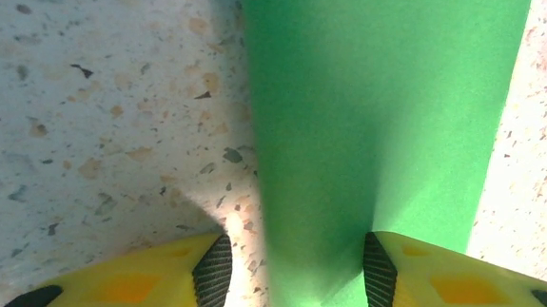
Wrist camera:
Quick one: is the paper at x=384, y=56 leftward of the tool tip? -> no
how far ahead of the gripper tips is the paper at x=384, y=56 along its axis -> 1.5 cm
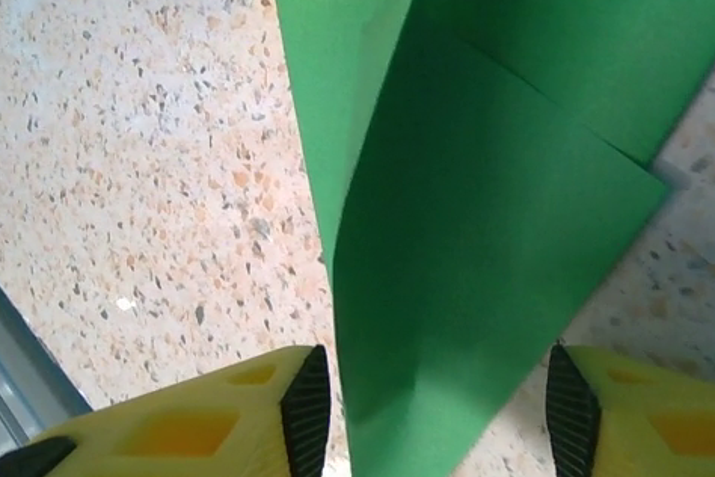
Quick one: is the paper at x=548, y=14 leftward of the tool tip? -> no
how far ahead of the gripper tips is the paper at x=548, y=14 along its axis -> 2.5 cm
